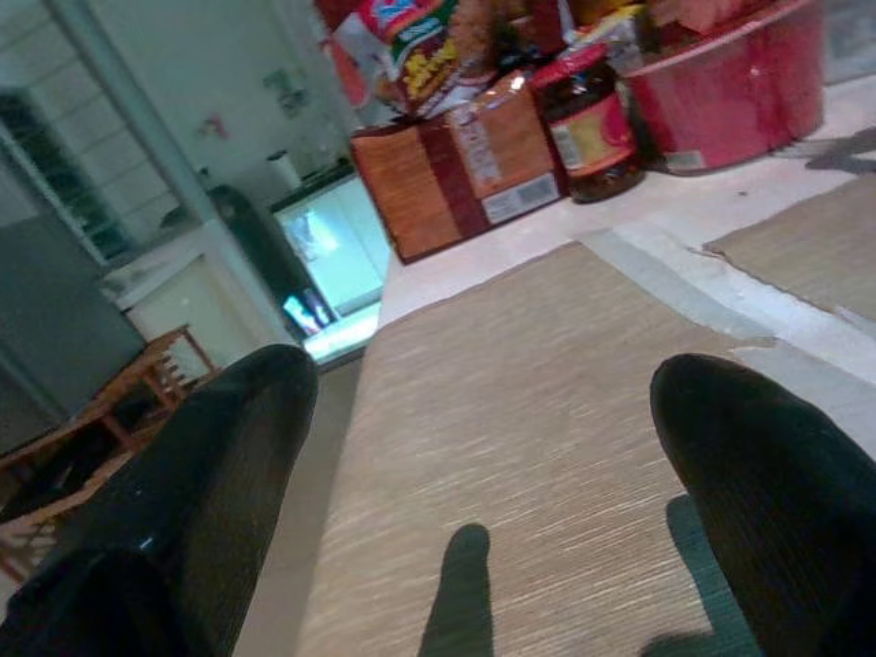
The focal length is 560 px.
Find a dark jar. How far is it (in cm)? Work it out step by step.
Position in the image: (576, 95)
Opposite edges: (565, 56), (611, 195)
Apparent size = √((611 − 565)² + (195 − 56)²) = 146 px
Real size ≈ 10.9 cm
Distance = focal length × real size ÷ apparent size = 560 × 10.9 ÷ 146 = 41.8 cm
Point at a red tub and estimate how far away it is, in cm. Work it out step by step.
Position in the image: (731, 99)
Opposite edges: (719, 33), (775, 148)
Apparent size = √((775 − 719)² + (148 − 33)²) = 128 px
Real size ≈ 8.5 cm
Distance = focal length × real size ÷ apparent size = 560 × 8.5 ÷ 128 = 37.2 cm
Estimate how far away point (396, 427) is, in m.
0.28
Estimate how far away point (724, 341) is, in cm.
21.8
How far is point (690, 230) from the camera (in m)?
0.32
